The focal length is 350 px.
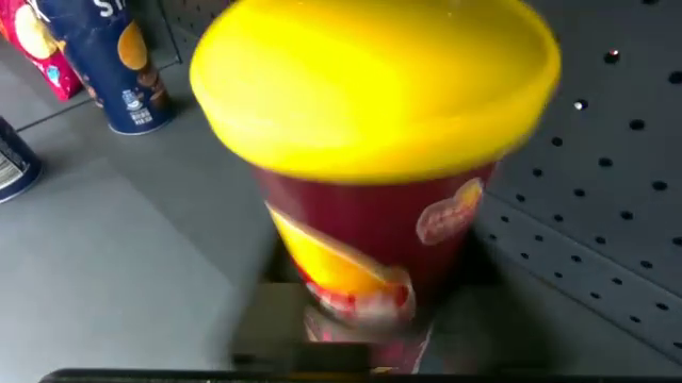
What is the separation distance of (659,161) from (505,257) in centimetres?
12.2

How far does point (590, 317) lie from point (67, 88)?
1.779ft

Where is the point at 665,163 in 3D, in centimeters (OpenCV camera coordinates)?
(16.5, -1.7, 17.9)

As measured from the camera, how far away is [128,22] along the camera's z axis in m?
0.288

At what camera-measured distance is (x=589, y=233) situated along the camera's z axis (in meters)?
0.223

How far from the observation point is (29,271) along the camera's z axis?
0.840ft

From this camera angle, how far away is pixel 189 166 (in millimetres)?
331

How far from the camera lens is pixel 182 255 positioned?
0.885 ft

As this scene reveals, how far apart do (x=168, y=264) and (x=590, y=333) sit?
1.004 feet

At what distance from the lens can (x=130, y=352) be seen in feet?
0.732

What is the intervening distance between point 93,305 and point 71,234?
0.073m

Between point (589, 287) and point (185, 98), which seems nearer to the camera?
point (589, 287)

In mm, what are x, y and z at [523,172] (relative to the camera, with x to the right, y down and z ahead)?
(120, -15, 230)

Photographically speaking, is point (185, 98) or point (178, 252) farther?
point (185, 98)

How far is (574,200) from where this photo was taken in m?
0.218

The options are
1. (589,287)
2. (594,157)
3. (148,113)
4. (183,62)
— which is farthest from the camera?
(183,62)

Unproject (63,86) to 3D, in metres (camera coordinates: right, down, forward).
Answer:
(-0.310, -0.122, 0.385)

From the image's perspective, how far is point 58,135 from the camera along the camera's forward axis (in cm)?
35.0

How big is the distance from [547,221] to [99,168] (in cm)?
37.8

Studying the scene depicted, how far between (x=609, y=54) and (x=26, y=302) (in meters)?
0.383

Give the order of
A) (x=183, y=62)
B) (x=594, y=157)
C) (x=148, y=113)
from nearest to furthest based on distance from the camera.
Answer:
(x=594, y=157) < (x=148, y=113) < (x=183, y=62)

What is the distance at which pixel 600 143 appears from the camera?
19.3 cm
